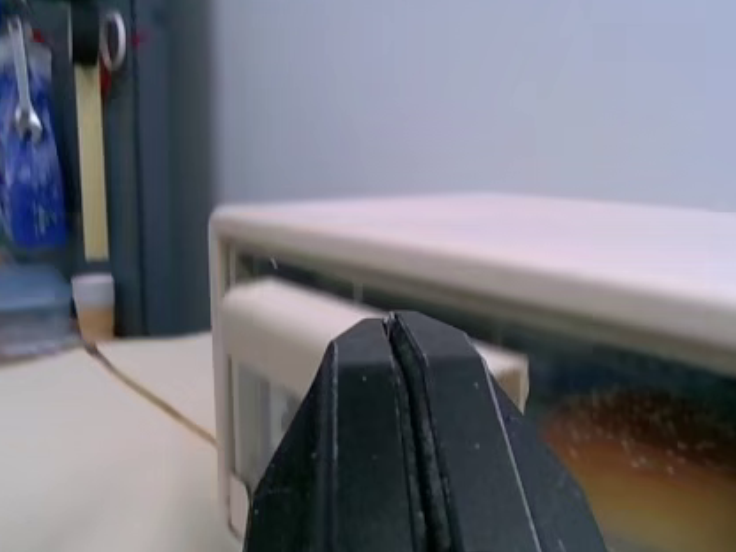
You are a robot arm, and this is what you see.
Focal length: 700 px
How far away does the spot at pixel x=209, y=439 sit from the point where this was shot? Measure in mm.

506 mm

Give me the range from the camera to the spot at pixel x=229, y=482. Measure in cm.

34.0 cm

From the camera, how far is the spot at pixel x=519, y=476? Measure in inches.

2.5 in

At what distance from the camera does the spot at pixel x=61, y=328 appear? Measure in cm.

113.6 cm

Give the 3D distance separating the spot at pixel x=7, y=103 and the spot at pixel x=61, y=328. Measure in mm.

389 mm

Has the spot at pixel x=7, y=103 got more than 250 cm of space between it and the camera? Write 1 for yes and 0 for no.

0

